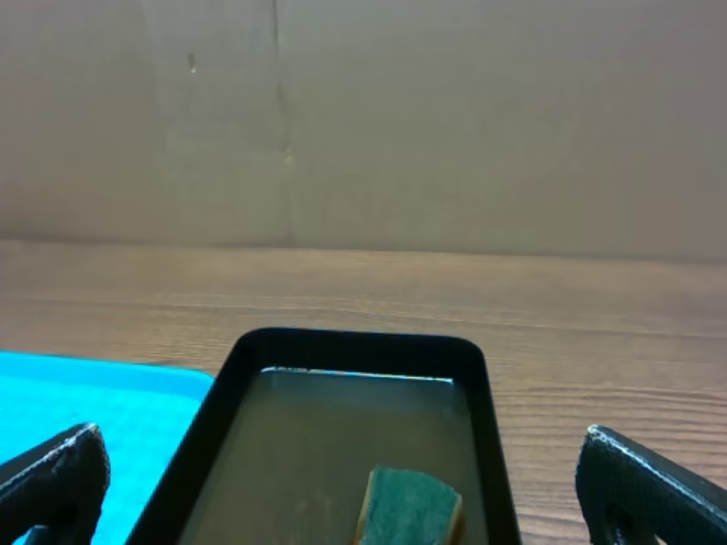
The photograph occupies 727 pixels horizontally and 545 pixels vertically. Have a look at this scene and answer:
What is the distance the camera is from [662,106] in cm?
53.3

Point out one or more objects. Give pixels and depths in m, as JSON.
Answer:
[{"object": "plain cardboard wall", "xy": [467, 123], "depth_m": 0.558}]

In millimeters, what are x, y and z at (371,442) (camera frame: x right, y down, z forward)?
(5, 115, 334)

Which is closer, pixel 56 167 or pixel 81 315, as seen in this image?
pixel 81 315

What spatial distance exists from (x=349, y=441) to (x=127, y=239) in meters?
0.484

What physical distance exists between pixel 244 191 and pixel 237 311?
0.184 metres

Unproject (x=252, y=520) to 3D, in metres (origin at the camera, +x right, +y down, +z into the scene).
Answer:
(-0.064, 0.143, 0.279)

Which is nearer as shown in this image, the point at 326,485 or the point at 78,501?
the point at 78,501

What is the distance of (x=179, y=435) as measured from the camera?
0.338 metres

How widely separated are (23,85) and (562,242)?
690 millimetres

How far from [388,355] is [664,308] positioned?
30.6 centimetres

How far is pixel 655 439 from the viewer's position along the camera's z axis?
0.344m

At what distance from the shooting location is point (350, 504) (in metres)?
0.291

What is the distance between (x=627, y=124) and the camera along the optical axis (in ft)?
1.786

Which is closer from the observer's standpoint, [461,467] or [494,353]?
[461,467]

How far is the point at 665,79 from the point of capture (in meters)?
0.521

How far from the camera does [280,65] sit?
21.44 inches

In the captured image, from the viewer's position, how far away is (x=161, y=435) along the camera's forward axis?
336 mm
